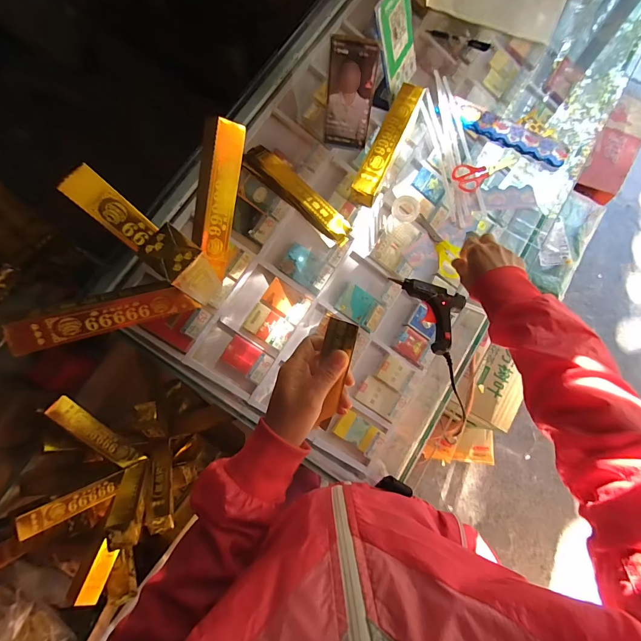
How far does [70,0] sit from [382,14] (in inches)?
58.72

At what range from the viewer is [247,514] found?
30.8cm

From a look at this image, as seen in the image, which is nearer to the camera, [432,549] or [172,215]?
[432,549]

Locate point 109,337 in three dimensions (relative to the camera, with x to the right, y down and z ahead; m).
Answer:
(-0.506, 0.040, 0.818)

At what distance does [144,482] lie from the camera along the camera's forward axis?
70.0 cm

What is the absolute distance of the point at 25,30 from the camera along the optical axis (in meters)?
1.508

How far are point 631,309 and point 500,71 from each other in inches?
40.49

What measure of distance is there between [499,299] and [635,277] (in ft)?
4.398

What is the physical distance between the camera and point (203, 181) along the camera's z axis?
497mm

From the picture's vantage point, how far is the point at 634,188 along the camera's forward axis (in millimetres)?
1414

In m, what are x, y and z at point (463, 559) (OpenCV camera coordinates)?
(0.097, 0.161, 0.230)

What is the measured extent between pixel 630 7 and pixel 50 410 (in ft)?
4.895

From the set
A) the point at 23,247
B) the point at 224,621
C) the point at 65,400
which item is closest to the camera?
the point at 224,621

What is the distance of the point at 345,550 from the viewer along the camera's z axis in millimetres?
244

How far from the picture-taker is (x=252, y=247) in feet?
2.103

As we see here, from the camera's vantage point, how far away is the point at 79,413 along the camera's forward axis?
2.156ft

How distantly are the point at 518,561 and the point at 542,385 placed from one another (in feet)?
3.887

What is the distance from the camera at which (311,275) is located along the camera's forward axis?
67.9cm

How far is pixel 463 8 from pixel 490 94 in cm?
18.7

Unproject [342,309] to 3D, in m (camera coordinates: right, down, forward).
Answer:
(0.043, -0.022, 0.683)

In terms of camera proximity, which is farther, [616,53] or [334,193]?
[616,53]

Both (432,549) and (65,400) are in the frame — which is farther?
(65,400)

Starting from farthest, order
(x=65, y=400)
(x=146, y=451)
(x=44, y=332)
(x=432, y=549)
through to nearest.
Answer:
(x=146, y=451) > (x=65, y=400) > (x=44, y=332) > (x=432, y=549)
